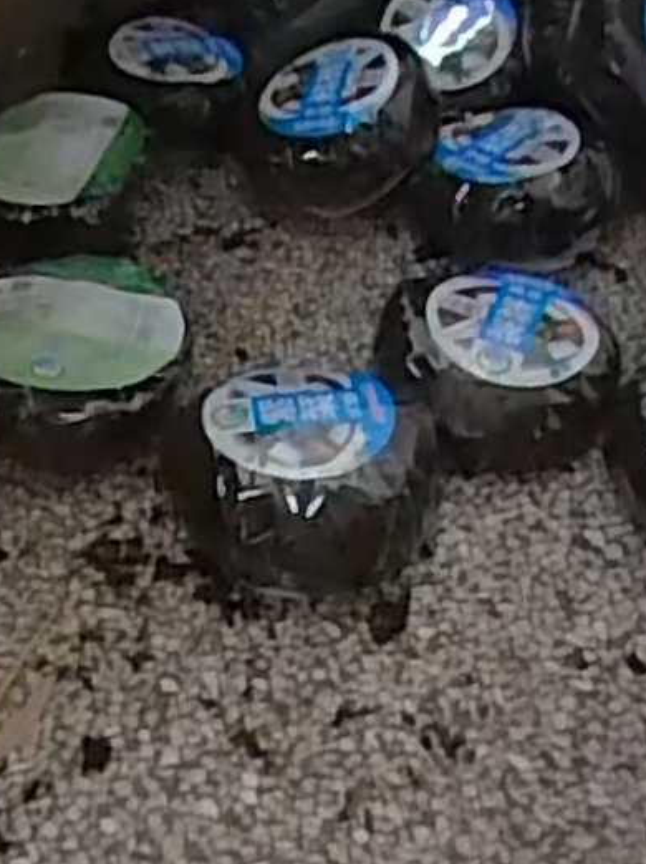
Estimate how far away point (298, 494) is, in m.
0.770
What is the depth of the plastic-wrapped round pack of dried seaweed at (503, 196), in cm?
107.2
